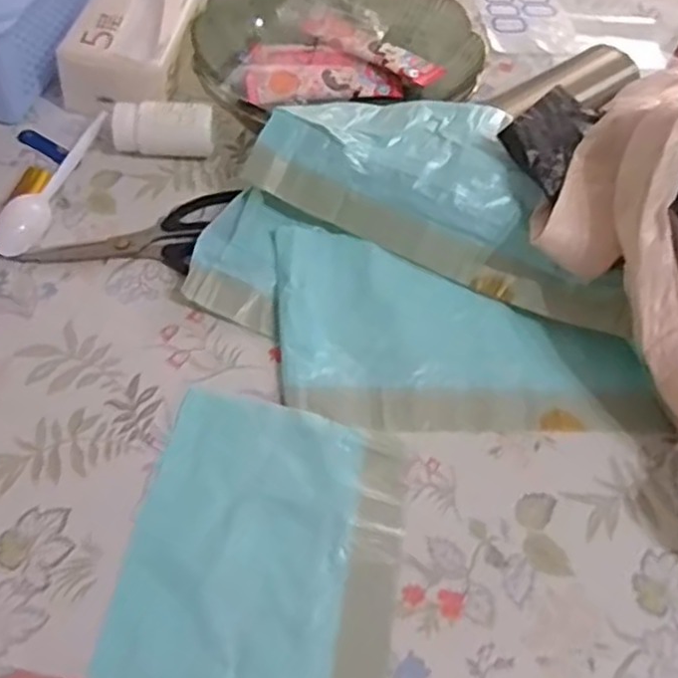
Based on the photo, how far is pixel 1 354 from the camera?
0.454m

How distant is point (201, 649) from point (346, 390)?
16.7 cm

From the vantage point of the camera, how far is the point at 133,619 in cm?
37.8

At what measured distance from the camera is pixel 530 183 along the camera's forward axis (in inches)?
19.44

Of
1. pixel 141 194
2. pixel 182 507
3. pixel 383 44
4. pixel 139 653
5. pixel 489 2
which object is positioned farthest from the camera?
pixel 489 2

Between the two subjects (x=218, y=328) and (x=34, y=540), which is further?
(x=218, y=328)

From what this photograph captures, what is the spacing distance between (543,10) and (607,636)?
0.591 meters

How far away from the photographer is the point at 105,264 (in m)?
0.497

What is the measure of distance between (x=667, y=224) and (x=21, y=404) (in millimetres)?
405

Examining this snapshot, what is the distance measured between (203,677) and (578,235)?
0.334m

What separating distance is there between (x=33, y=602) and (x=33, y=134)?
0.359 m

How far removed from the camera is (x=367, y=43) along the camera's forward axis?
622 millimetres

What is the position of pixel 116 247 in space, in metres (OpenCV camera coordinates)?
(-0.160, -0.067, 0.500)

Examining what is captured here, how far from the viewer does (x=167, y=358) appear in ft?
1.529

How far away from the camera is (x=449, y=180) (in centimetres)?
49.1

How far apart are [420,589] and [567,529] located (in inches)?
3.74

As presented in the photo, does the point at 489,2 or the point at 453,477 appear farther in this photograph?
the point at 489,2

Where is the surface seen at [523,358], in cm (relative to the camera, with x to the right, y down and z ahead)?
(12.1, 1.1, 48.6)

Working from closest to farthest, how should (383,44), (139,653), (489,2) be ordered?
(139,653) < (383,44) < (489,2)

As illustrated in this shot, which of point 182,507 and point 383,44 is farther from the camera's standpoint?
point 383,44

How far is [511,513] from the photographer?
0.435 m

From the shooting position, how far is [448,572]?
1.352 ft

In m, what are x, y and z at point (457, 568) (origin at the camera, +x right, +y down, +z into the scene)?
(0.064, 0.124, 0.414)
